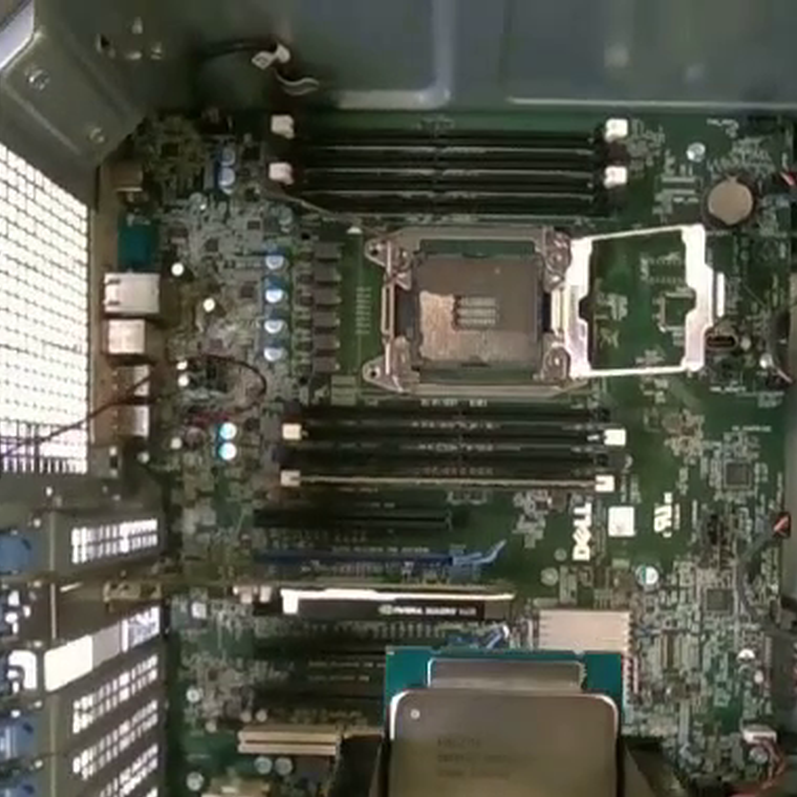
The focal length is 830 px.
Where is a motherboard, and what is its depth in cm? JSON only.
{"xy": [470, 393], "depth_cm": 38.1}
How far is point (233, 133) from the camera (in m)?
0.38
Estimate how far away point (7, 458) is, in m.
0.28
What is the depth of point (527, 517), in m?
0.39
